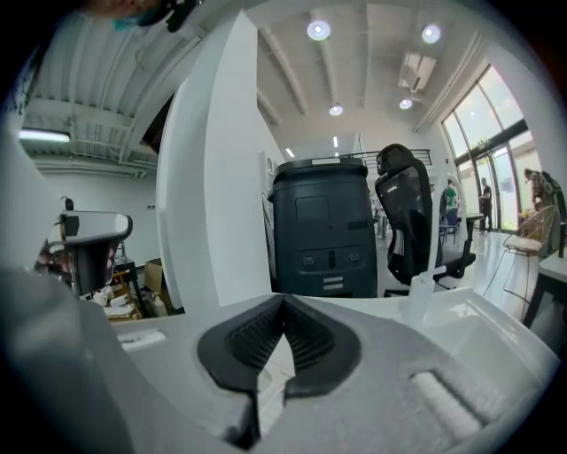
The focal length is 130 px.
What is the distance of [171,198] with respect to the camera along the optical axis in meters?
0.299

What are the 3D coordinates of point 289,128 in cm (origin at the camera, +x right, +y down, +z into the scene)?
(19.3, -440.6, 507.0)

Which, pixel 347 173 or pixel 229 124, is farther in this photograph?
pixel 347 173

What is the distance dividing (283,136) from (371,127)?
12.510 ft

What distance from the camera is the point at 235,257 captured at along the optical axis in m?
0.319

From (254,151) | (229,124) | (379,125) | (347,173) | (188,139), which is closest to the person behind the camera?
(188,139)

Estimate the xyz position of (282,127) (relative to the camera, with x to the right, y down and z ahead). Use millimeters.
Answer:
(-120, -4512, 5133)

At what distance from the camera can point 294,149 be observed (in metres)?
5.231

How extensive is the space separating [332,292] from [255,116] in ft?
2.804

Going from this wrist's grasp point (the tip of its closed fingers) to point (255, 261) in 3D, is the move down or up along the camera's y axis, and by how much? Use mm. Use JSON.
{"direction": "down", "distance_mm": 47}

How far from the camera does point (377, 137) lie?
4288 mm

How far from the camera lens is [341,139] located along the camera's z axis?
4.756 metres

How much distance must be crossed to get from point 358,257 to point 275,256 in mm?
417

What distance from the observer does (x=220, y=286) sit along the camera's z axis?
0.873 ft

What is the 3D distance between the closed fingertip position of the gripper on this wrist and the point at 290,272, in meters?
0.567

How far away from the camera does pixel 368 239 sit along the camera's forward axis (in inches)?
23.82

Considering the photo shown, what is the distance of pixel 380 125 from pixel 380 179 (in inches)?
246.37

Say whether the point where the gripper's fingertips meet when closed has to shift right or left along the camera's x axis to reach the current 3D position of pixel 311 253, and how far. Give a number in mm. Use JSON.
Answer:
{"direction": "right", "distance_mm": 133}

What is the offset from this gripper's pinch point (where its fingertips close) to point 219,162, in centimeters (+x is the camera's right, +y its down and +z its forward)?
(-14.8, -20.9, 17.3)

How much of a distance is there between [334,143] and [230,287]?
627.3 cm

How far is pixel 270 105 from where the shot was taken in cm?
426.9

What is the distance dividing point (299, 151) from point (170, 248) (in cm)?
600.4

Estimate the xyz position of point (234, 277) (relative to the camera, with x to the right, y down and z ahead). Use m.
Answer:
(-0.125, 0.122, 0.308)

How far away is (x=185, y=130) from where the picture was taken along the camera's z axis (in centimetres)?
26.7

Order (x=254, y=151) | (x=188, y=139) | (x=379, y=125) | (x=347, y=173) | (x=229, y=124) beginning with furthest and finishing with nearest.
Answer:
(x=379, y=125), (x=347, y=173), (x=254, y=151), (x=229, y=124), (x=188, y=139)

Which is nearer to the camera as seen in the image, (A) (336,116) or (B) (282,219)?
(B) (282,219)

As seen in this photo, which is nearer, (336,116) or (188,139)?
(188,139)
